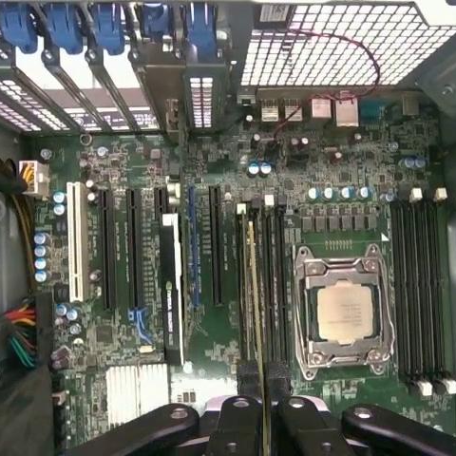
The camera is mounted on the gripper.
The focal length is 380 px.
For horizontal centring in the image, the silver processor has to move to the left.
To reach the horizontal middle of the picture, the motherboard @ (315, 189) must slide left.
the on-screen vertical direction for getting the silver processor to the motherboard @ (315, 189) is up
